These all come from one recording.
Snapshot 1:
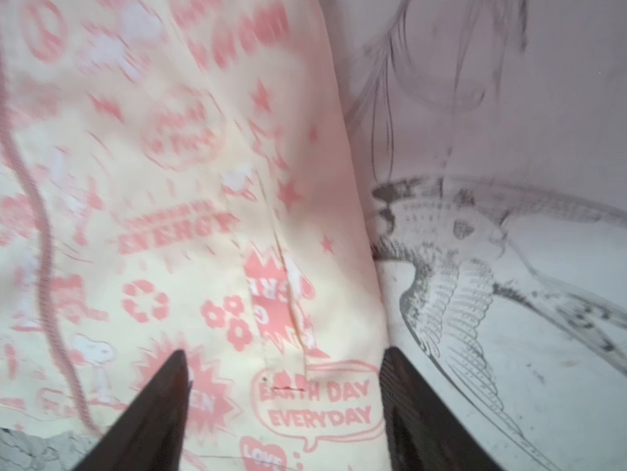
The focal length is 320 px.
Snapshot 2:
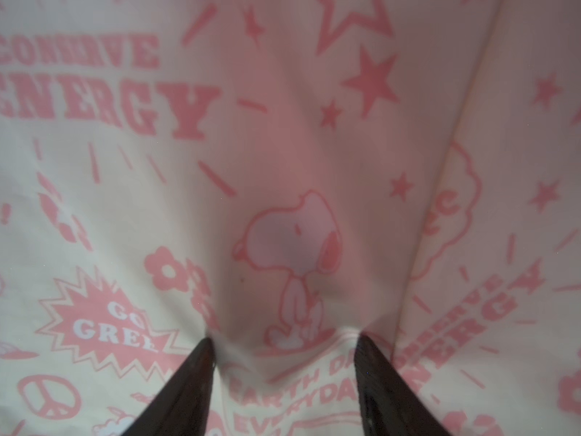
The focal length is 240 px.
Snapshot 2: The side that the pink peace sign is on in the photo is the left.
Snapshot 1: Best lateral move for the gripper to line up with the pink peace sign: left.
